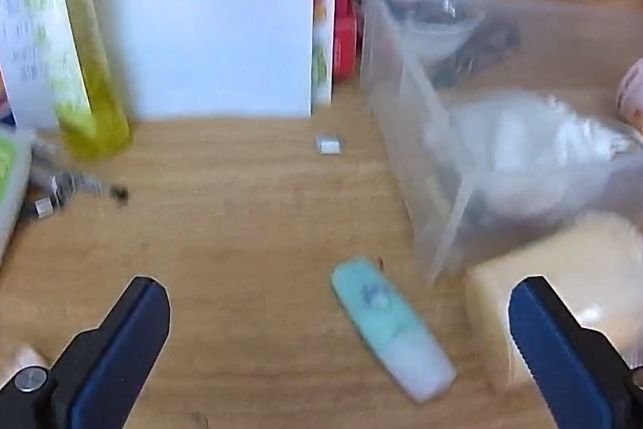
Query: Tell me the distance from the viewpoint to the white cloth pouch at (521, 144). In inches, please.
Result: Roughly 8.7 inches.
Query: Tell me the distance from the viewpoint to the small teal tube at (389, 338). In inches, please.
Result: Roughly 7.2 inches.
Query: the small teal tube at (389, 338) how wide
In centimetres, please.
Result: Roughly 2.6 centimetres.
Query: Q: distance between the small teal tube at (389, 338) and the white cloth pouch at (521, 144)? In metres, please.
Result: Roughly 0.114 metres.
